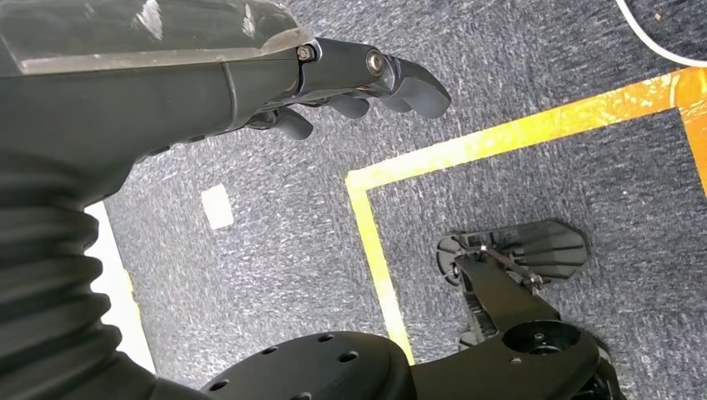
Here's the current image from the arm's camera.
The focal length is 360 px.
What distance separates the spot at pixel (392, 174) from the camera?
70.0 cm
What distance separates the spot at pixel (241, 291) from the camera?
105.6 cm
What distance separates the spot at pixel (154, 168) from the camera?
117.6 cm
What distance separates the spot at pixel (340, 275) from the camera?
82.9 cm
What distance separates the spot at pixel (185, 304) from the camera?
125.7 cm
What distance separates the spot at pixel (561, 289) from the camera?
57.3 cm
